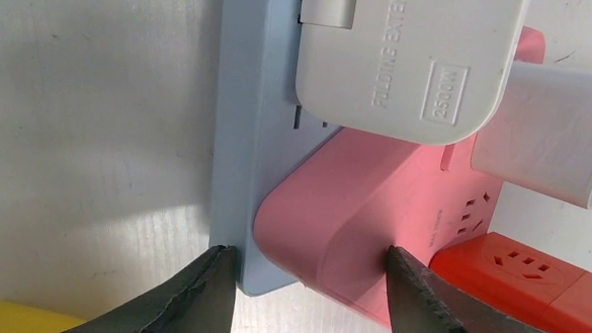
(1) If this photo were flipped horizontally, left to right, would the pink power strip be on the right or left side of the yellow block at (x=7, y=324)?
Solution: left
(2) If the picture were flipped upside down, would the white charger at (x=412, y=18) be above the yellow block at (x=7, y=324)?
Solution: no
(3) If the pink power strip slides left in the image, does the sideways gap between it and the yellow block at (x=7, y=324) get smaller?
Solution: yes
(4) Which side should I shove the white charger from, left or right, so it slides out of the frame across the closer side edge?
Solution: left
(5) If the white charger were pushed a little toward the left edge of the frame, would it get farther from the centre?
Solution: no
